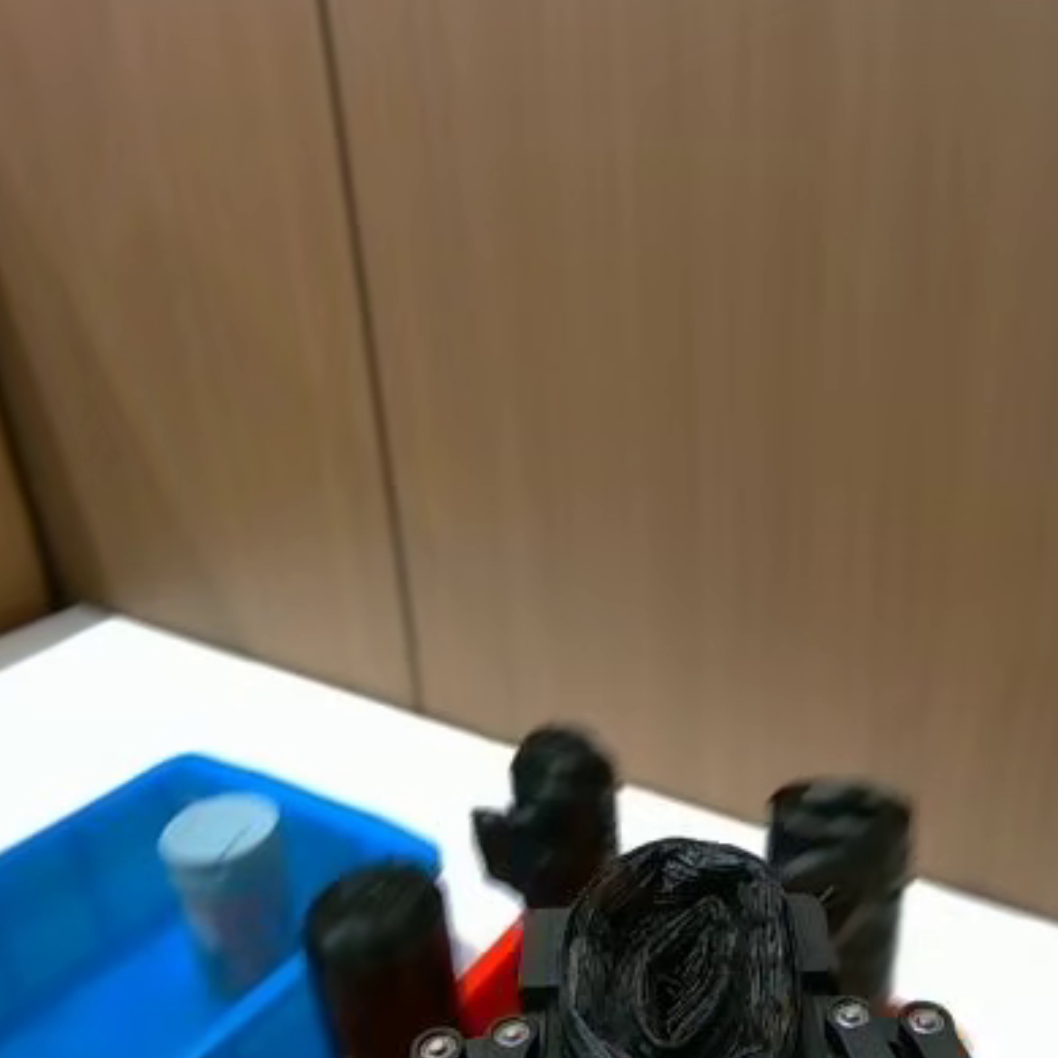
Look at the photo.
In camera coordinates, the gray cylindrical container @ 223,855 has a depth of 447 millimetres.
